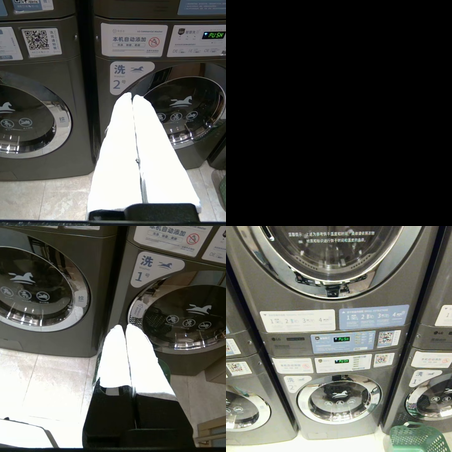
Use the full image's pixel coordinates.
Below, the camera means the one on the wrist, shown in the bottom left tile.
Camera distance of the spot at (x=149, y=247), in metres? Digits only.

0.615

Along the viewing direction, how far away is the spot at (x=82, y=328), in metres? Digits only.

1.045

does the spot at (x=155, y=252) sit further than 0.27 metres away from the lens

yes

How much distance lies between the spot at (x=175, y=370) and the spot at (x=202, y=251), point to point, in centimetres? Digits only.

86.0

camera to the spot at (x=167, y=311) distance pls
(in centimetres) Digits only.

86.7

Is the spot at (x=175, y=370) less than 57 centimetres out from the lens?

no

